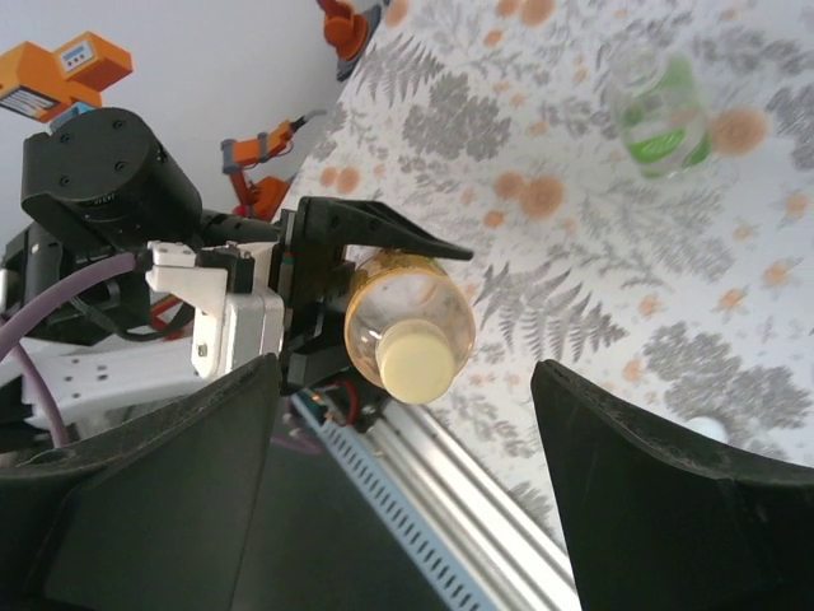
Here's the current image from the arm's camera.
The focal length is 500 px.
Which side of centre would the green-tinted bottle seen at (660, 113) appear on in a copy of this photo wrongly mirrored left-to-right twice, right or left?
right

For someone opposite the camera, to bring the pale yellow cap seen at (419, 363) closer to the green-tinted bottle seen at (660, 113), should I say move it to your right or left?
left

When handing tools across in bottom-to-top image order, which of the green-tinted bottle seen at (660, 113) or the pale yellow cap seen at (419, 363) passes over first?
the pale yellow cap

